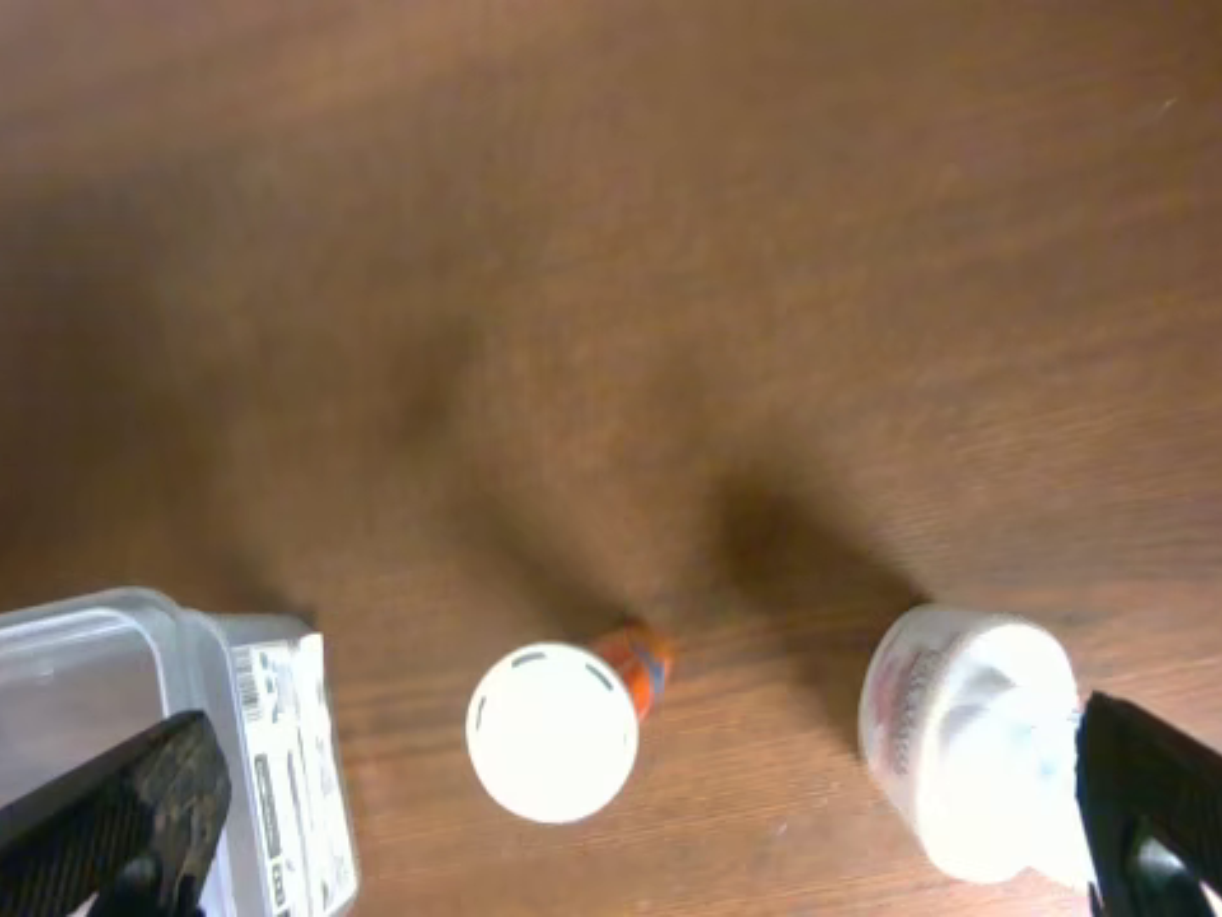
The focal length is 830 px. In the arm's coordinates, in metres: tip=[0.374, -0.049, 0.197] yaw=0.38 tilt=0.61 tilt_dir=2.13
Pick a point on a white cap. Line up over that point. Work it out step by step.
White cap: at (553, 727)
Spot straight below the gripper: (691, 651)
Offset right in the picture ≈ -0.022 m
Offset up in the picture ≈ -0.006 m
Picture right, in the arm's axes = (cos(yaw), sin(yaw)) = (cos(0.38), sin(0.38)) = (0.929, 0.371)
Picture up, in the arm's axes = (-sin(yaw), cos(yaw)) = (-0.371, 0.929)
Move = offset right · picture right + offset up · picture up = -0.022 · (0.929, 0.371) + (-0.006) · (-0.371, 0.929) = (-0.018, -0.014) m
New position = tip + move = (0.374, -0.049) + (-0.018, -0.014) = (0.356, -0.063) m
Length of the move = √((-0.018)² + (-0.014)²) = 0.023 m
Lined up before the move (within 0.02 m)? 0.023 ≥ 0.02, so no
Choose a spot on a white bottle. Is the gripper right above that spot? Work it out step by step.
White bottle: at (971, 704)
Spot straight below the gripper: (691, 651)
Offset right in the picture ≈ 0.067 m
Offset up in the picture ≈ -0.005 m
Picture right, in the arm's axes = (cos(yaw), sin(yaw)) = (cos(0.38), sin(0.38)) = (0.929, 0.371)
Picture up, in the arm's axes = (-sin(yaw), cos(yaw)) = (-0.371, 0.929)
Move = offset right · picture right + offset up · picture up = 0.067 · (0.929, 0.371) + (-0.005) · (-0.371, 0.929) = (0.064, 0.020) m
New position = tip + move = (0.374, -0.049) + (0.064, 0.020) = (0.438, -0.029) m
Length of the move = √(0.064² + 0.020²) = 0.067 m
Lined up (within 0.02 m)? 0.067 ≥ 0.02, so no
